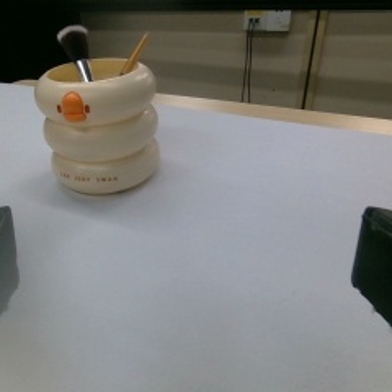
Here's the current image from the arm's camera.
### Taking depth into account, what's the distance between the dark-headed brush seen at (72, 43) and the holder seen at (98, 124)?
Options: 0.166 metres | 0.290 metres | 0.095 metres
0.095 metres

### What's the grasp width for the holder seen at (98, 124)?
Options: 0.095 metres | 0.164 metres
0.095 metres

### distance camera the holder seen at (98, 124)
Options: 0.770 metres | 1.286 metres | 0.461 metres | 0.276 metres
0.276 metres

